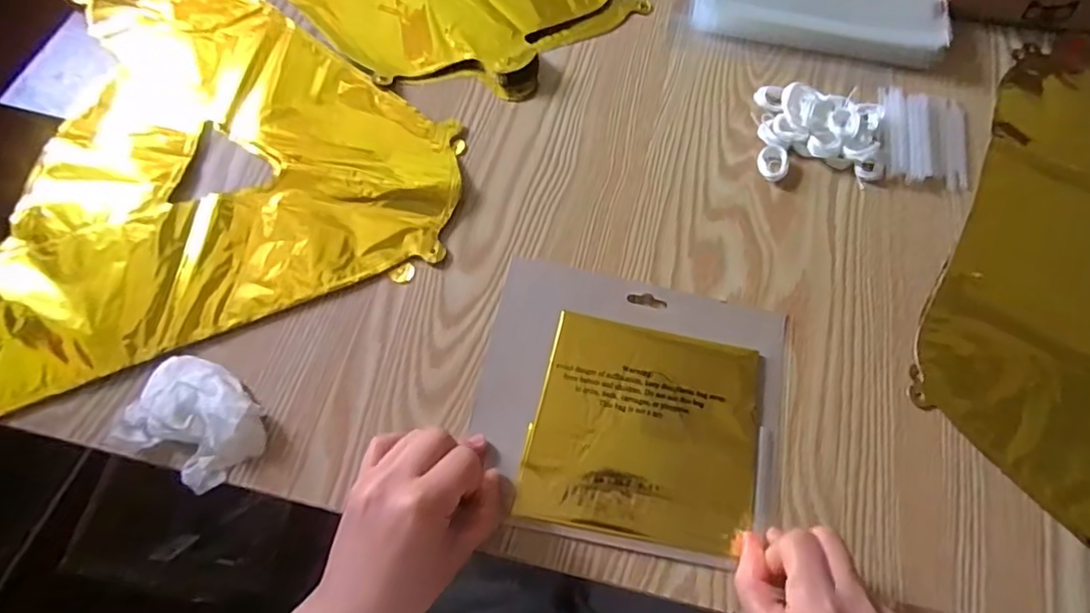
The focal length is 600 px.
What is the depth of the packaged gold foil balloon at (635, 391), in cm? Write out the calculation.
Opposite edges: (476, 383), (774, 451)
True size ≈ 19.5 cm
Size in pixels = √((774 − 476)² + (451 − 383)²) = 306 px
Distance from the camera = focal length × true size / size in pixels = 600 × 19.5 / 306 = 38.2 cm
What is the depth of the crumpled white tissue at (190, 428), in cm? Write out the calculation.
Opposite edges: (149, 374), (259, 456)
True size ≈ 8.0 cm
Size in pixels = √((259 − 149)² + (456 − 374)²) = 137 px
Distance from the camera = focal length × true size / size in pixels = 600 × 8.0 / 137 = 35.0 cm
